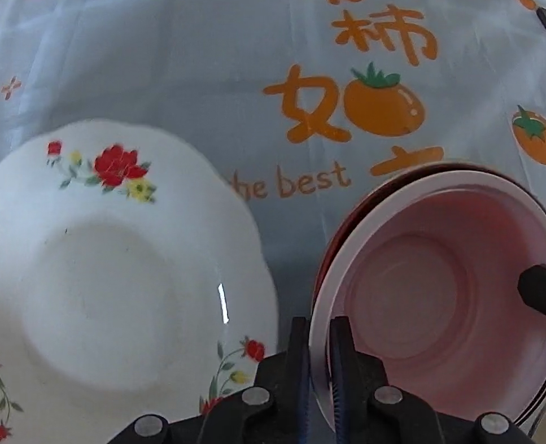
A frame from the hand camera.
(1) The spot at pixel (212, 121) is how far from the camera?
Solution: ~19.7 cm
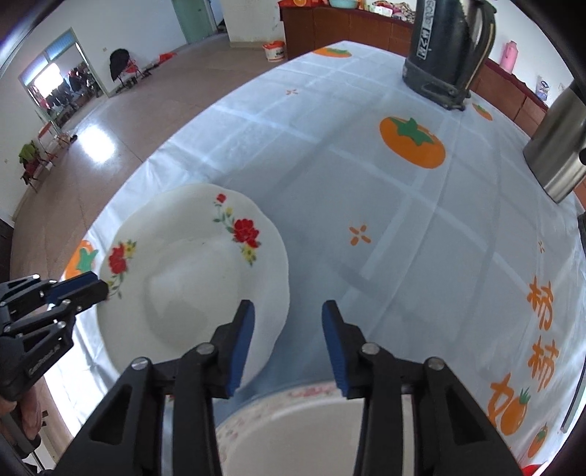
(2) The spot at pixel (203, 69) is how far from the camera?
Solution: ~223.2 cm
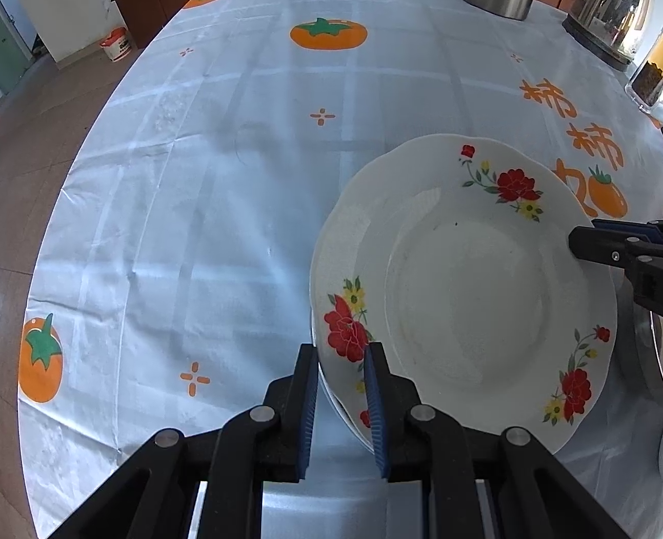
(3) The spot at pixel (595, 339) is how far from the camera?
Solution: ~13.1 cm
